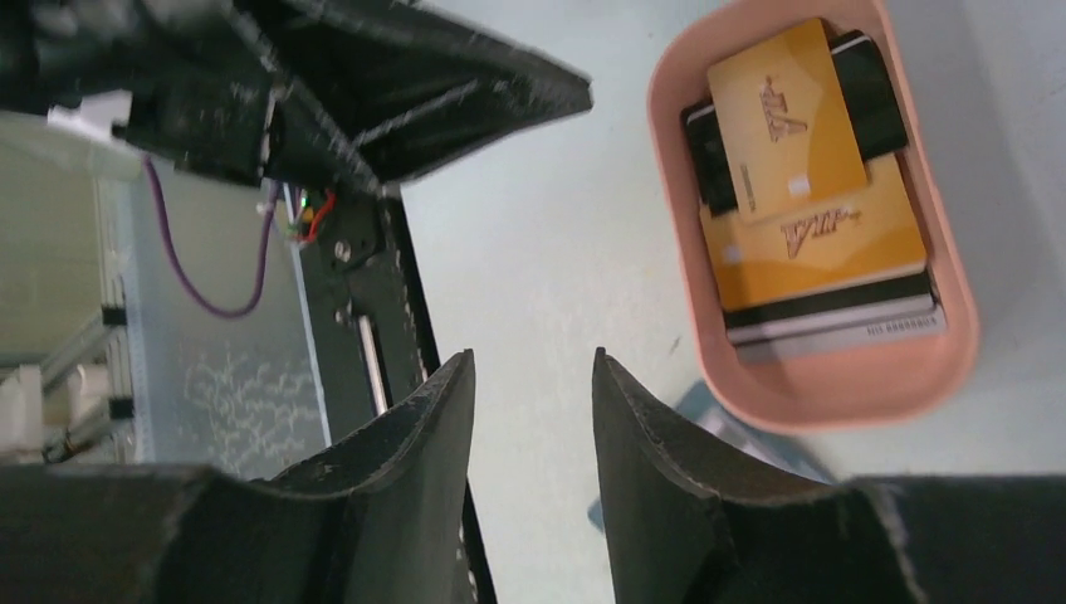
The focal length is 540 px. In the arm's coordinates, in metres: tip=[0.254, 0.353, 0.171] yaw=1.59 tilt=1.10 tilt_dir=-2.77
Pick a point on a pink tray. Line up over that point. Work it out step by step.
Pink tray: at (883, 383)
Spot straight below the gripper: (709, 360)
Error right in the picture: about 0.077 m
Error up in the picture: about -0.009 m
Picture right, in the arm's axes = (cos(yaw), sin(yaw)) = (cos(1.59), sin(1.59)) = (-0.019, 1.000)
Picture up, in the arm's axes = (-sin(yaw), cos(yaw)) = (-1.000, -0.019)
Move = error right * picture right + error up * picture up = 0.077 * (-0.019, 1.000) + (-0.009) * (-1.000, -0.019) = (0.008, 0.077) m
New position = tip + move = (0.254, 0.353) + (0.008, 0.077) = (0.262, 0.430) m
Distance to move = sqrt(0.008^2 + 0.077^2) = 0.077 m
Lined up already (within 0.02 m)? 0.077 >= 0.02, so no
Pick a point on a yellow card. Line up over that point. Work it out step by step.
Yellow card: at (774, 84)
Spot straight below the gripper: (709, 360)
Error right in the picture: about 0.041 m
Error up in the picture: about 0.131 m
Picture right, in the arm's axes = (cos(yaw), sin(yaw)) = (cos(1.59), sin(1.59)) = (-0.019, 1.000)
Picture up, in the arm's axes = (-sin(yaw), cos(yaw)) = (-1.000, -0.019)
Move = error right * picture right + error up * picture up = 0.041 * (-0.019, 1.000) + 0.131 * (-1.000, -0.019) = (-0.132, 0.039) m
New position = tip + move = (0.254, 0.353) + (-0.132, 0.039) = (0.122, 0.392) m
Distance to move = sqrt((-0.132)^2 + 0.039^2) = 0.138 m
Lined up already (within 0.02 m)? 0.138 >= 0.02, so no
